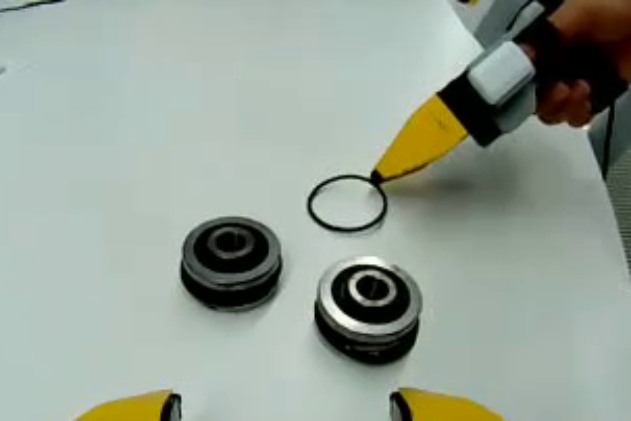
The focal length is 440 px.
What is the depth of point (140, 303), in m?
0.178
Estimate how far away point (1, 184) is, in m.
0.243
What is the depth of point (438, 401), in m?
0.100
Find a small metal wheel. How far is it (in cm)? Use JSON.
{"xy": [230, 253], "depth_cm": 17.7}
